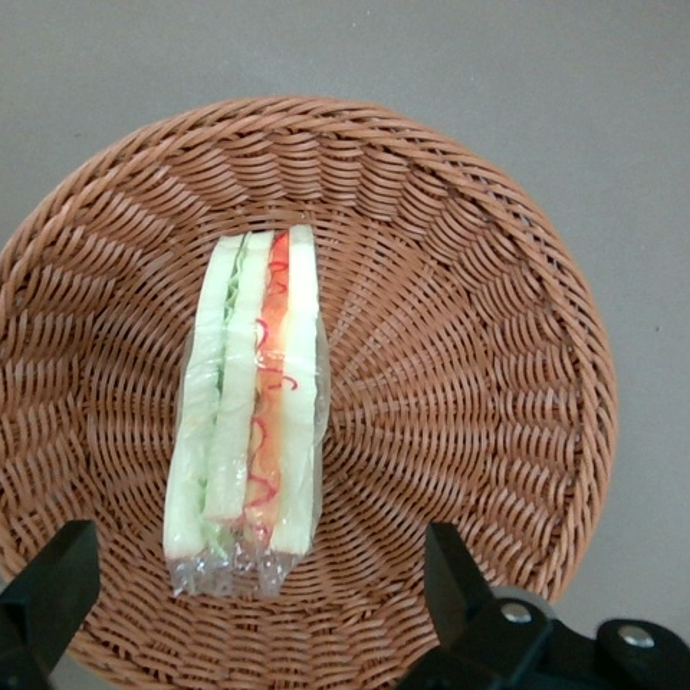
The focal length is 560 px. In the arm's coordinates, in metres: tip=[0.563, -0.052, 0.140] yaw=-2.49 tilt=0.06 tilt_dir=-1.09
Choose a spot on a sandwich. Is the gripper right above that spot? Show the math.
Sandwich: pixel (252, 387)
Where the gripper would land: (268, 511)
Offset right in the picture ~ -0.006 m
Offset up in the picture ~ 0.035 m
Picture right, in the arm's axes = (cos(yaw), sin(yaw)) = (cos(-2.49), sin(-2.49)) = (-0.795, -0.606)
Picture up, in the arm's axes = (-sin(yaw), cos(yaw)) = (0.606, -0.795)
Move = offset right * picture right + offset up * picture up = -0.006 * (-0.795, -0.606) + 0.035 * (0.606, -0.795) = (0.026, -0.024) m
Goal = tip + move = (0.563, -0.052) + (0.026, -0.024) = (0.589, -0.076) m
Length of the move = sqrt(0.026**2 + (-0.024)**2) = 0.035 m
Lined up (within 0.02 m)? 0.035 >= 0.02, so no
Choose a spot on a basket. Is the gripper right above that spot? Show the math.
Basket: pixel (476, 360)
Where the gripper would land: (268, 511)
Offset right in the picture ~ 0.101 m
Offset up in the picture ~ 0.034 m
Picture right, in the arm's axes = (cos(yaw), sin(yaw)) = (cos(-2.49), sin(-2.49)) = (-0.795, -0.606)
Picture up, in the arm's axes = (-sin(yaw), cos(yaw)) = (0.606, -0.795)
Move = offset right * picture right + offset up * picture up = 0.101 * (-0.795, -0.606) + 0.034 * (0.606, -0.795) = (-0.060, -0.088) m
Goal = tip + move = (0.563, -0.052) + (-0.060, -0.088) = (0.503, -0.140) m
Length of the move = sqrt((-0.060)**2 + (-0.088)**2) = 0.107 m
Lined up (within 0.02 m)? 0.107 >= 0.02, so no
